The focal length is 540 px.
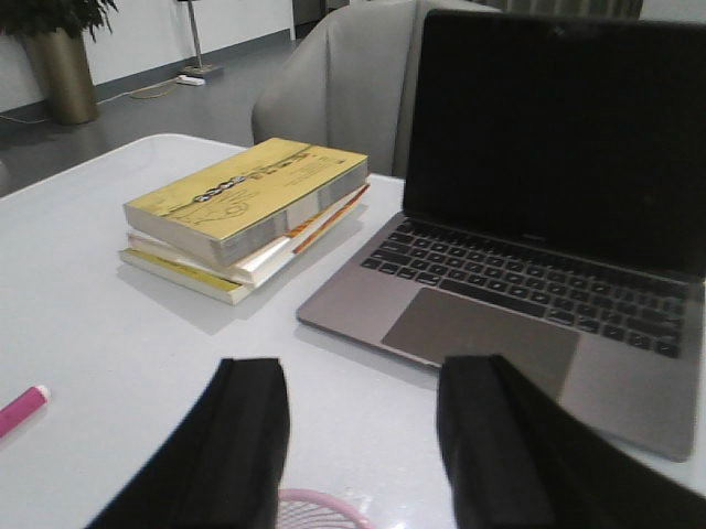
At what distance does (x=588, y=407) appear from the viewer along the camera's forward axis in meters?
0.374

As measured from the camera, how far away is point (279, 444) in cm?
10.0

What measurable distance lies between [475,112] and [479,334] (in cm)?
22.5

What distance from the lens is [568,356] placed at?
414 mm

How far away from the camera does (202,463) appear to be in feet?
0.264

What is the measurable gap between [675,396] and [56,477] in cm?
41.7

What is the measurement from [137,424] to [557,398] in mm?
295

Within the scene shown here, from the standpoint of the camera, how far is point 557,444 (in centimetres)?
7.9

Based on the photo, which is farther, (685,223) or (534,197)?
(534,197)

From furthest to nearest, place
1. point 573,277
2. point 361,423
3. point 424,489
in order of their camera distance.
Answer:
point 573,277 → point 361,423 → point 424,489

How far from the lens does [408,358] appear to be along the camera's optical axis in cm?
41.7

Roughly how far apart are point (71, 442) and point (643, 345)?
423 millimetres

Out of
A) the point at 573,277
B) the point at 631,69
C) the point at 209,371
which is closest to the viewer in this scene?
the point at 209,371

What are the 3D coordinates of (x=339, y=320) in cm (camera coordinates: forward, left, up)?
(45.8, 0.9, -5.8)

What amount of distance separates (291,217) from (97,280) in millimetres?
201

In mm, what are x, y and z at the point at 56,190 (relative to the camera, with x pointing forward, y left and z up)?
(712, 380, 80)

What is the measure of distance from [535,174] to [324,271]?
22.5 cm

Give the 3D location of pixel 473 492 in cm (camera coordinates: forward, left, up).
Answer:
(8.2, -1.9, -3.6)

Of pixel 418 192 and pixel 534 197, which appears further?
pixel 418 192

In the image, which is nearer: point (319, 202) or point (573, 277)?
point (573, 277)

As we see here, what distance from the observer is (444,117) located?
0.551m

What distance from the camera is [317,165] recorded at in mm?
584

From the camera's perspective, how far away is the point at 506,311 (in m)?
0.459
